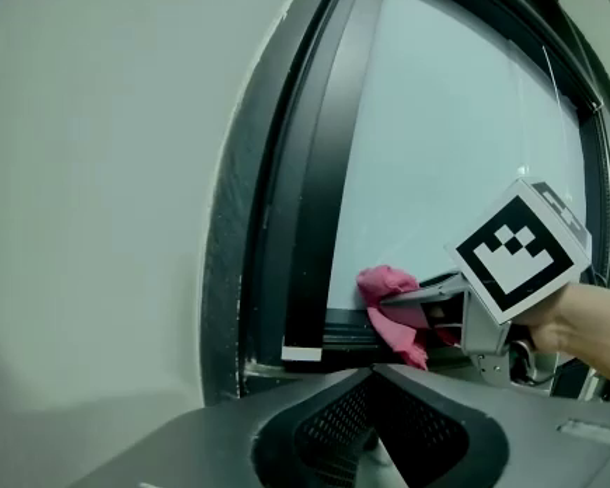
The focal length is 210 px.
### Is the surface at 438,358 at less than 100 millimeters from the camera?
no

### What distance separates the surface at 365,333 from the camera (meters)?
0.209 meters

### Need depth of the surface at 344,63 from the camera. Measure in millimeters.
175 millimeters

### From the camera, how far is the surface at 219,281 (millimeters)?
165 millimeters

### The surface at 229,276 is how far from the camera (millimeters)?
166 millimeters

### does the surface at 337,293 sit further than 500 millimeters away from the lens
no

